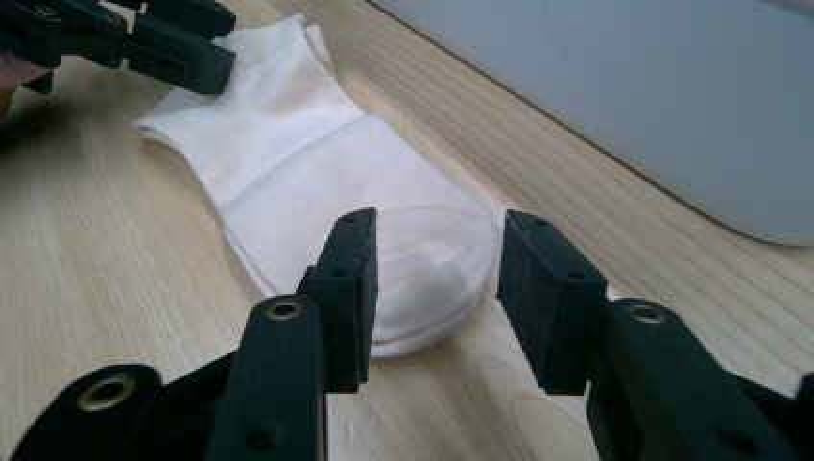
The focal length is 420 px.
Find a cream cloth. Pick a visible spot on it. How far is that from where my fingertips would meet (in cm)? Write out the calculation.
Where the fingertips would meet: at (439, 254), depth: about 11.2 cm
Cream cloth: at (300, 160), depth: about 17.9 cm
Forward = object depth - fingertip depth = 17.9 - 11.2 = 6.7 cm
Right of the fingertips: about -5.4 cm
Down from the fingertips: about -3.6 cm
Total distance = sqrt(forward^2 + right^2 + down^2) = sqrt(6.7^2 + (-5.4)^2 + (-3.6)^2) = 9.3 cm
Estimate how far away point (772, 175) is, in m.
0.116
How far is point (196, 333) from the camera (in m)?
0.147
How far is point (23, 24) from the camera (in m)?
0.142
